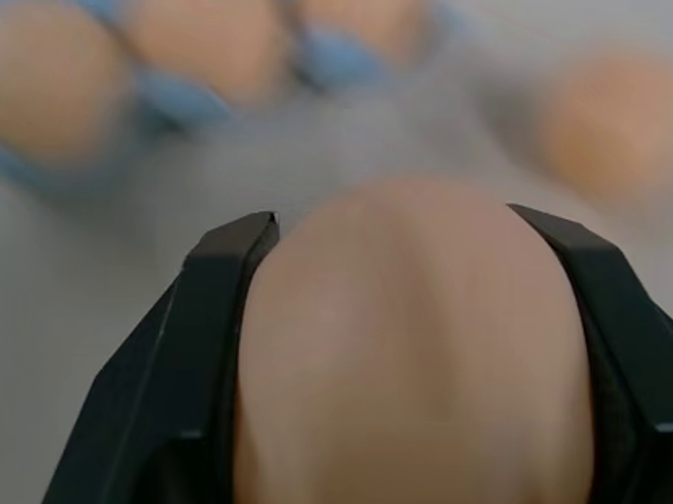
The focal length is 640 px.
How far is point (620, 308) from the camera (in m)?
0.07
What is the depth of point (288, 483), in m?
0.06
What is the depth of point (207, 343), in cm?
6.2
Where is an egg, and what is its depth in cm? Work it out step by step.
Pixel: (415, 421)
Endpoints: (239, 377), (587, 377)
Apparent size = 587 - 239 = 348 px
Physical size ≈ 3.3 cm
Depth = focal length × physical size / apparent size = 640 × 3.3 / 348 = 6.1 cm
